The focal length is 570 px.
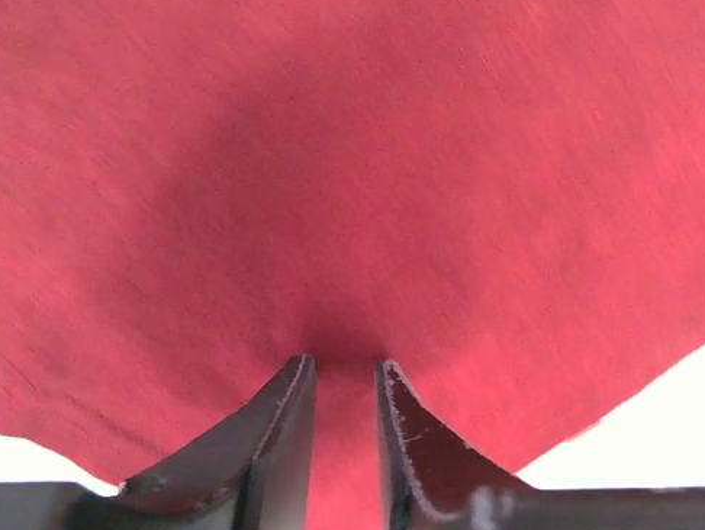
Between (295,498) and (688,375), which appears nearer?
(295,498)

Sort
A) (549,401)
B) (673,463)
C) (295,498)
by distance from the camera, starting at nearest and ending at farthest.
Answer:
(295,498), (549,401), (673,463)

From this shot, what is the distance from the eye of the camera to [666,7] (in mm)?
116

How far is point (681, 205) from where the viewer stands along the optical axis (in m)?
0.13

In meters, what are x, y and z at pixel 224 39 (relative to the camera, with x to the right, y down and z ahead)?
(-0.027, -0.047, 0.119)

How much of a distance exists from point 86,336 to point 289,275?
2.22 inches

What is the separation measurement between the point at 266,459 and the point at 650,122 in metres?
0.11

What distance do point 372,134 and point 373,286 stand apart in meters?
0.04

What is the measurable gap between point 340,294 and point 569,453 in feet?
0.33

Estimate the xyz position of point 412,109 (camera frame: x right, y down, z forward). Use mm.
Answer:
(13, -34, 124)

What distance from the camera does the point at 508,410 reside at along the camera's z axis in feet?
0.52

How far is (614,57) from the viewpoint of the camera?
4.73 inches

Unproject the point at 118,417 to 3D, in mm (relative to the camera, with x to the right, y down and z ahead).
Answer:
(-65, 42, 159)

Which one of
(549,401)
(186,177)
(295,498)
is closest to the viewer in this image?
(295,498)

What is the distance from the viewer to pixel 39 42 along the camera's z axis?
0.390 ft

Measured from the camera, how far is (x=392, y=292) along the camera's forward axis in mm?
141

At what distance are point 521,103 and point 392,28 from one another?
0.03m

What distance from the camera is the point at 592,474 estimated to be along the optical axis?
186 mm

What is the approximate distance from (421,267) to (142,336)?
74mm

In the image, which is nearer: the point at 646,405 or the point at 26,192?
the point at 26,192

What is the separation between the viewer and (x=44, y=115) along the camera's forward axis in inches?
4.93

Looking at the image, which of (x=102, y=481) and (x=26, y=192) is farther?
(x=102, y=481)

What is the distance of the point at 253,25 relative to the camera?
0.12 metres
